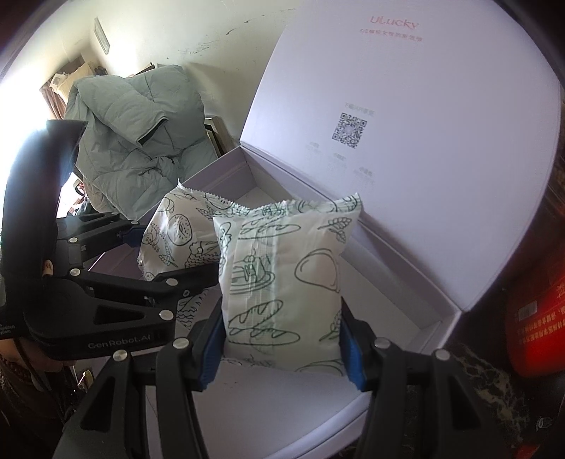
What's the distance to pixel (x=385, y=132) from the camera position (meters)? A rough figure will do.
around 0.10 meters
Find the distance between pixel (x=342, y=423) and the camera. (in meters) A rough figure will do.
around 0.09 meters
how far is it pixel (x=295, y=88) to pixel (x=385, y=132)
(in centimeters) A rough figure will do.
around 8 centimeters
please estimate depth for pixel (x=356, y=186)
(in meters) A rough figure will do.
around 0.12 meters
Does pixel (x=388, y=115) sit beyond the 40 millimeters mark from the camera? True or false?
true
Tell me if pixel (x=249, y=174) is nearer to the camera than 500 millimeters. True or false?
true
